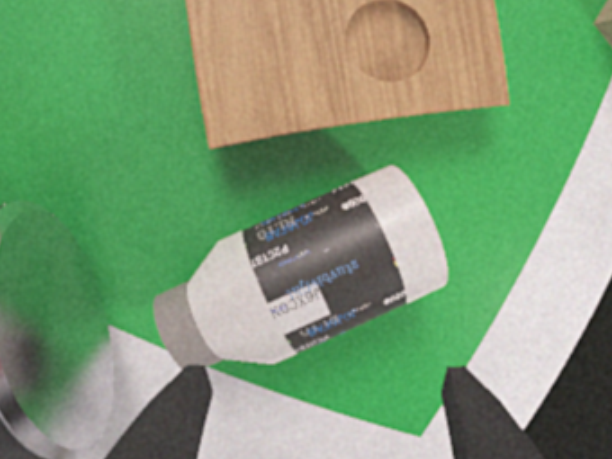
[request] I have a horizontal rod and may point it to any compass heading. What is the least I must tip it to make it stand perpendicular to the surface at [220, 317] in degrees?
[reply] 58°
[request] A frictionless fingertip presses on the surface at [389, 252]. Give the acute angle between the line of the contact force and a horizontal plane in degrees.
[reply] 81°
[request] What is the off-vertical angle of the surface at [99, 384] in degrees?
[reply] 0°
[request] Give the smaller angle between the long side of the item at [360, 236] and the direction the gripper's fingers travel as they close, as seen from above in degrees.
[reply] 22°
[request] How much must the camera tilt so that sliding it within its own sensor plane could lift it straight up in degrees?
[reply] 76°
